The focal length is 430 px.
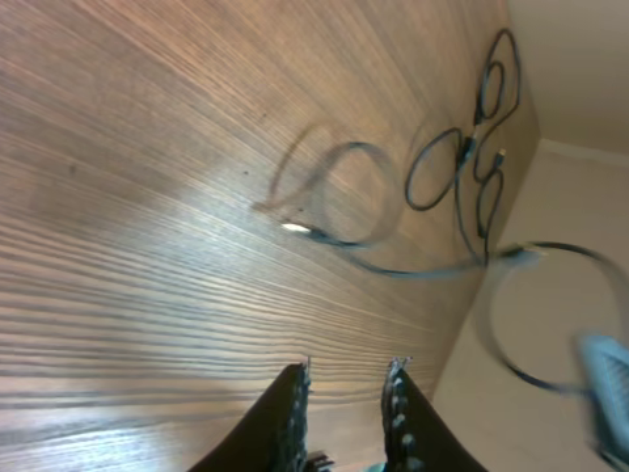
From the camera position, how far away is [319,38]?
0.37m

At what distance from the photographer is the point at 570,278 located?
836 millimetres

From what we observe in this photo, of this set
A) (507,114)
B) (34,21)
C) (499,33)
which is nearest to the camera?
(34,21)

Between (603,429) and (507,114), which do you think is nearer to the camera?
(603,429)

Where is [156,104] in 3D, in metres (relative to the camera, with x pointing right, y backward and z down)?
(-0.103, -0.289, -0.087)

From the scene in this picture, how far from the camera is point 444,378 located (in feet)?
3.06

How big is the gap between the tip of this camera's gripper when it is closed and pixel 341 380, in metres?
0.53

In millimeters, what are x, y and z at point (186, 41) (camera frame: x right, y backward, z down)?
(-84, -290, -130)

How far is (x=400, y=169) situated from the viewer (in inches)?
21.05

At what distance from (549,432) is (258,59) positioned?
0.86 metres

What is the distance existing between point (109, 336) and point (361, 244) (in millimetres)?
296

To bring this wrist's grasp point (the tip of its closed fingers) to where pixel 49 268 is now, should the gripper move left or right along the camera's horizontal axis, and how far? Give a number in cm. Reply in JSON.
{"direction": "left", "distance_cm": 17.0}

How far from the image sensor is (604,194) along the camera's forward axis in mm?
840

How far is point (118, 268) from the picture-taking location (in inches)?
12.08

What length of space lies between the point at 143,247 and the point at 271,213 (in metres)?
0.12

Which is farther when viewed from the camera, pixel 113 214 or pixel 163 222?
pixel 163 222

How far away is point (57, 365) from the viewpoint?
29.7cm

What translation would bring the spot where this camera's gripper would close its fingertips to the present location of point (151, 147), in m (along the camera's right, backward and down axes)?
(-0.116, -0.201, -0.094)

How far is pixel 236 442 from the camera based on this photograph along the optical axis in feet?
0.20

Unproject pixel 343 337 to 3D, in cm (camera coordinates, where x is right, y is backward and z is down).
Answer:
(4.0, -56.2, 13.4)

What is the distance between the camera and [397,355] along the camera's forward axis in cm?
71.1

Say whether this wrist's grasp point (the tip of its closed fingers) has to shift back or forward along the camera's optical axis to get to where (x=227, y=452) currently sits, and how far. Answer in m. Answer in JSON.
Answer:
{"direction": "back", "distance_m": 0.036}

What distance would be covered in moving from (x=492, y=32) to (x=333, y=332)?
487mm

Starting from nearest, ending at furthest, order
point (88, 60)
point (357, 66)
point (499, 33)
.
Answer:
1. point (88, 60)
2. point (357, 66)
3. point (499, 33)

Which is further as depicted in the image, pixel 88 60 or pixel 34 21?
pixel 88 60

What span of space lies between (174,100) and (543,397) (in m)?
0.86

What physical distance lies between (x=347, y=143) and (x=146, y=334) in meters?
0.26
